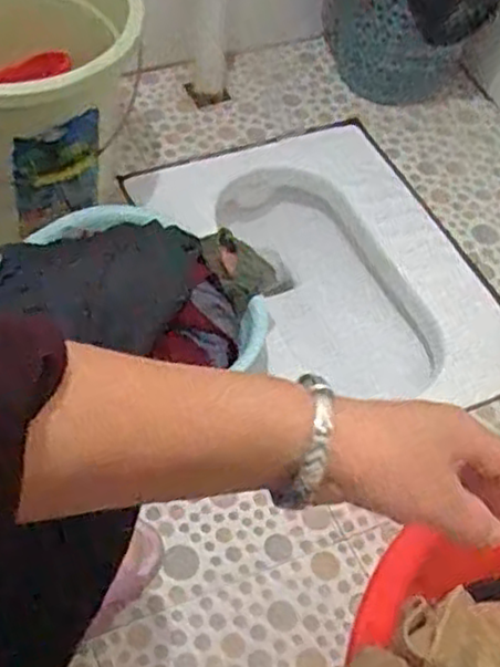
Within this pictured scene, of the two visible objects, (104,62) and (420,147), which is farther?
(420,147)

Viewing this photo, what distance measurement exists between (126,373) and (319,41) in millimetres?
1164

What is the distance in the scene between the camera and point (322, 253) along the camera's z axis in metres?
1.285

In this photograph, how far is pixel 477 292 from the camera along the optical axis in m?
1.115

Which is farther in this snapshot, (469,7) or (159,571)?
(469,7)

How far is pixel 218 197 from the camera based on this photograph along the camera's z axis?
1.226 m

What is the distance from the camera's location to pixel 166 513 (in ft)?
2.790

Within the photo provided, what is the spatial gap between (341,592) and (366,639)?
0.216 m

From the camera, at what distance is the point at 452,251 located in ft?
3.789

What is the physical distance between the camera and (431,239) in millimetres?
1166

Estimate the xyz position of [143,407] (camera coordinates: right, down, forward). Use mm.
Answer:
(-43, 30, 312)

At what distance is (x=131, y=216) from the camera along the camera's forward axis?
0.933 meters

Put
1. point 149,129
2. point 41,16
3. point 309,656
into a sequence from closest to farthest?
point 309,656 < point 41,16 < point 149,129

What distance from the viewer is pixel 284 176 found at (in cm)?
123.5

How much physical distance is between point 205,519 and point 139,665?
16.7 centimetres

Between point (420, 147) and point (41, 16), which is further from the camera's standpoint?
point (420, 147)

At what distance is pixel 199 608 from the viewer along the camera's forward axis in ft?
2.643

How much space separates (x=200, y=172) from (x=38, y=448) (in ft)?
3.156

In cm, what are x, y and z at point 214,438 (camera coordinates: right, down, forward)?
(-1.5, 4.3, 32.0)

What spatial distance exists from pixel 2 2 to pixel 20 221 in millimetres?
290

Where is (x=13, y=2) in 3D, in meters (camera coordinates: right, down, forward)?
(-0.313, -0.437, 1.052)

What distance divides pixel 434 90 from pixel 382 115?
0.331 feet

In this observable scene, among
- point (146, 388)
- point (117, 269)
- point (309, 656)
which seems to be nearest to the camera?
point (146, 388)
